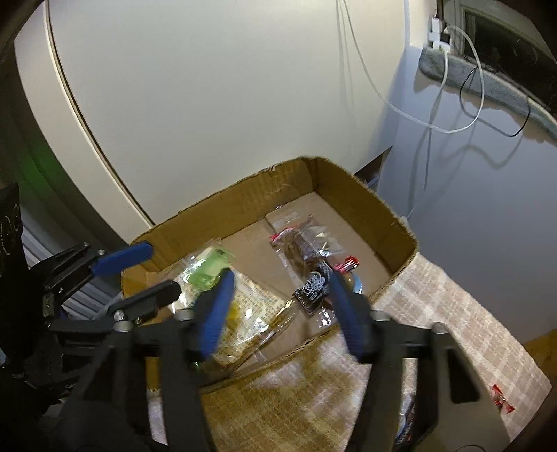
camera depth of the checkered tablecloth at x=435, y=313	0.16 metres.
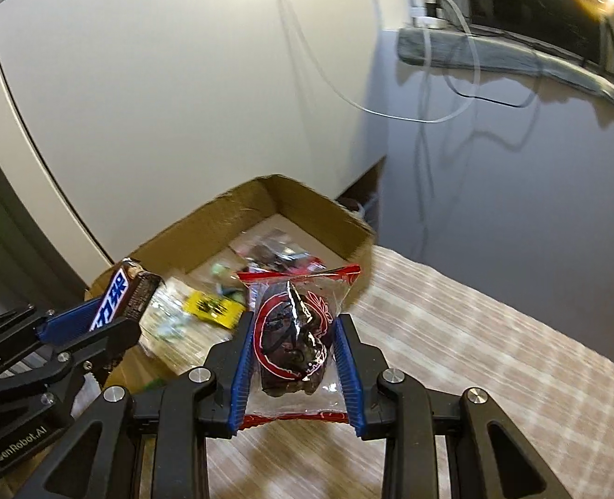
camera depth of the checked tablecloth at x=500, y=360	0.19 metres.
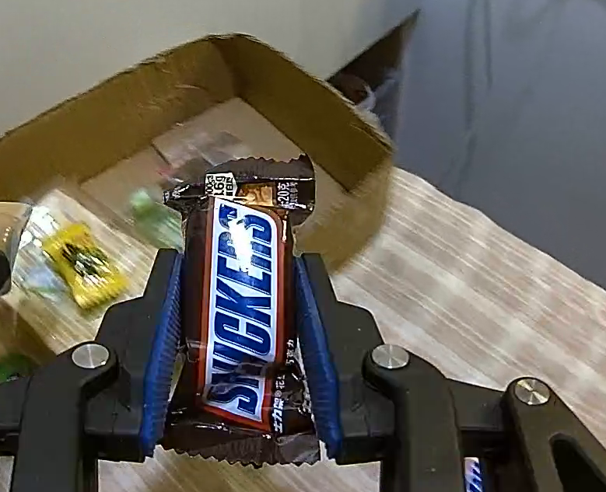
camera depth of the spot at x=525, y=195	0.75 metres.
